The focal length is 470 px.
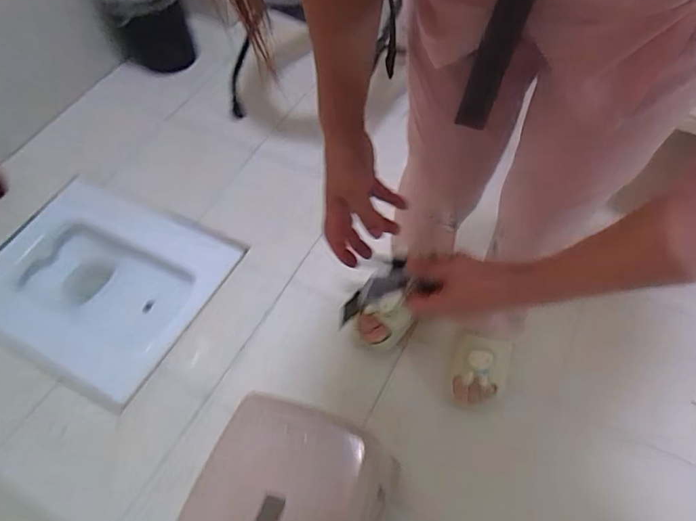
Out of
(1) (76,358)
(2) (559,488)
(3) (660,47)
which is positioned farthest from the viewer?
(1) (76,358)

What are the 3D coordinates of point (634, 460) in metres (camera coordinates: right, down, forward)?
(0.545, 0.381, 0.854)

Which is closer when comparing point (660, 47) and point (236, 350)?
point (660, 47)

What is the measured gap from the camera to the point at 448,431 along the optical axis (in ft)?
3.043

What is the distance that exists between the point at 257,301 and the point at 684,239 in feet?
2.960

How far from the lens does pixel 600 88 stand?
0.446 m

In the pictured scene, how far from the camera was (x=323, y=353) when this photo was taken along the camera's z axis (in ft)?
3.264

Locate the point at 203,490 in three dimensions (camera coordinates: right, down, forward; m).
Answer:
(-0.186, 0.300, 0.614)

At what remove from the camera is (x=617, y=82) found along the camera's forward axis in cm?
43.4

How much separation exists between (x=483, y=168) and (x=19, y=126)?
143.7 centimetres

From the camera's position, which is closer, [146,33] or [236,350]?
[236,350]

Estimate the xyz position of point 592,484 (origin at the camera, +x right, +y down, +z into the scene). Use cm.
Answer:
(46.6, 42.8, 85.7)

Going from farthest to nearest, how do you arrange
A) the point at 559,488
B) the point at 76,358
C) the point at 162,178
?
1. the point at 162,178
2. the point at 76,358
3. the point at 559,488

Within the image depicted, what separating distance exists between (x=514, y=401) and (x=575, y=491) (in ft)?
0.639

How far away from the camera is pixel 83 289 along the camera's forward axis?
4.186ft

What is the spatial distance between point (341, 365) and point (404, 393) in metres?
0.144

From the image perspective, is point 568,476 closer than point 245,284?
Yes

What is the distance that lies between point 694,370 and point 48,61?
186.1 cm

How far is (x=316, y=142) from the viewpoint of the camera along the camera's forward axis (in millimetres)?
1236

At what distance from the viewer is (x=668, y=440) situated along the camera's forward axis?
0.854 meters

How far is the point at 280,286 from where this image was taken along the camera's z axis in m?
1.097

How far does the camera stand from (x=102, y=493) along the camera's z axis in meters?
0.850

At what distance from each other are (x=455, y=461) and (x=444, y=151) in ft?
2.026
